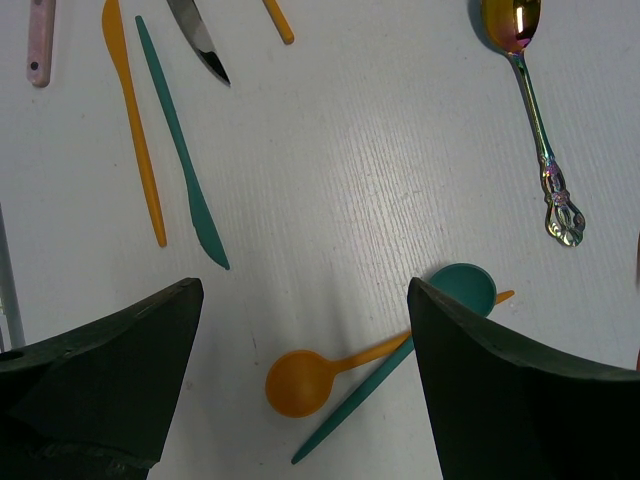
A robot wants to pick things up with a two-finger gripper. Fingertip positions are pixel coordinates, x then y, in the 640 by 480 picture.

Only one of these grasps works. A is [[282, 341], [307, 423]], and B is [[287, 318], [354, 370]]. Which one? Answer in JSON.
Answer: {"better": "A", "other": "slips"}

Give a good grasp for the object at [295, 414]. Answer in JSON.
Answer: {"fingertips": [[267, 355], [331, 410]]}

